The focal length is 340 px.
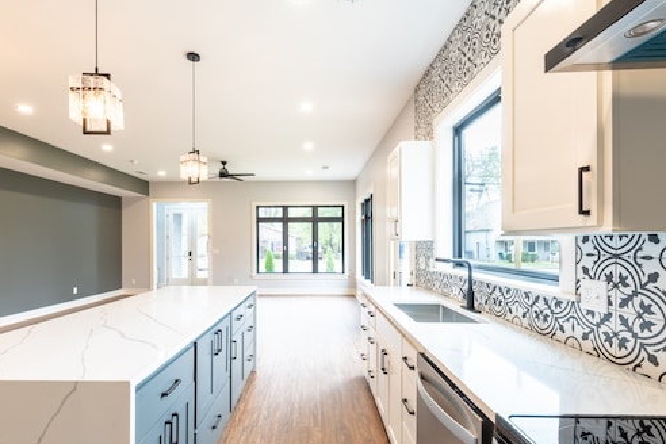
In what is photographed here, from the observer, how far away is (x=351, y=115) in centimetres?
463

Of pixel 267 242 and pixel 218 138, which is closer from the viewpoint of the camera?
pixel 218 138

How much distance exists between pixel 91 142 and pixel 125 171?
7.41 feet

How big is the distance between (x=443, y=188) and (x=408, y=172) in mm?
322

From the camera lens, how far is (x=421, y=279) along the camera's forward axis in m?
3.40

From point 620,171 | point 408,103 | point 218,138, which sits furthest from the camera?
point 218,138

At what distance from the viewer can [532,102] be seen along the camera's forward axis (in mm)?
1241

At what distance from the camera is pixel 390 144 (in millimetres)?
5083

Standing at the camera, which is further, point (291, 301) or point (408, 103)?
point (291, 301)

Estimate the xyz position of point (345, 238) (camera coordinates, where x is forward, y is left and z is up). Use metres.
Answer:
(8.96, -0.30, -0.47)

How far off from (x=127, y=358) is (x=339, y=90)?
11.1 ft

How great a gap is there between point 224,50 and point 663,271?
10.4 ft

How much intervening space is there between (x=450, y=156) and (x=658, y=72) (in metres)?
1.99

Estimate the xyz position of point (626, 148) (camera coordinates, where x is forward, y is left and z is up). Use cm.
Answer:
(94, -75, 18)

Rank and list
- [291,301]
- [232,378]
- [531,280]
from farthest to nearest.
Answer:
[291,301] > [232,378] > [531,280]

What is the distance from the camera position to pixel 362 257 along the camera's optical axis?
8024 mm

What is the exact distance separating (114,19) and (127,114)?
6.83 feet

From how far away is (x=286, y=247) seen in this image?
8984 millimetres

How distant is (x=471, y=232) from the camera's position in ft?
9.12

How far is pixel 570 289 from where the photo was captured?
1491 mm

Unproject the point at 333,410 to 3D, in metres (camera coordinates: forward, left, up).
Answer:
(2.71, 0.00, -1.56)

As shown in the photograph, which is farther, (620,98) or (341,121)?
(341,121)

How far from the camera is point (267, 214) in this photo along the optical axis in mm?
8949
